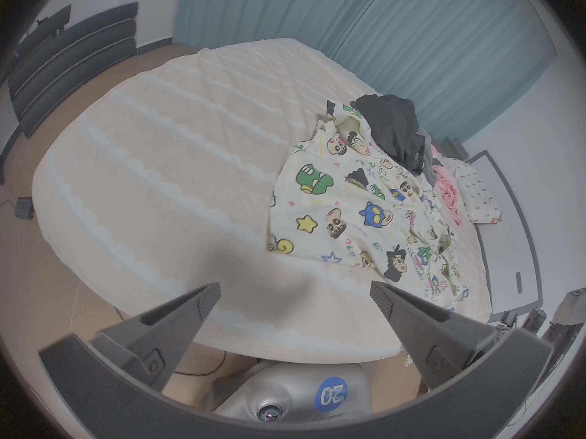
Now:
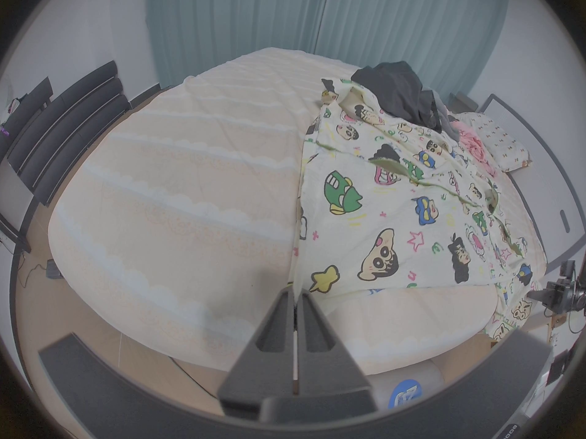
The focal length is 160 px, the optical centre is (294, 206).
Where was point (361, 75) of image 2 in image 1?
[365, 102]
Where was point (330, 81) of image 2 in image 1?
[333, 104]
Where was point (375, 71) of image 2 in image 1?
[380, 101]
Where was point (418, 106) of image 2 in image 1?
[406, 147]
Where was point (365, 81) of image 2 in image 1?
[366, 110]
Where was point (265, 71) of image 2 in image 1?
[279, 67]
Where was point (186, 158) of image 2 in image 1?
[184, 147]
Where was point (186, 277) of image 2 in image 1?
[169, 258]
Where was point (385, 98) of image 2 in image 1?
[379, 131]
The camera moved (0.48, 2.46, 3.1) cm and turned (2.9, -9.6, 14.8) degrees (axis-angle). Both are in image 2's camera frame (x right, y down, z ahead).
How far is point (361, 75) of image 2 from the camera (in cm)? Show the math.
Same point in image 1: (365, 102)
Lens distortion: too large to triangulate
Depth by eye ≈ 37.9 cm
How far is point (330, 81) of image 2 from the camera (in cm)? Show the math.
Same point in image 1: (333, 104)
Lens distortion: too large to triangulate
Depth by eye ≈ 24.1 cm
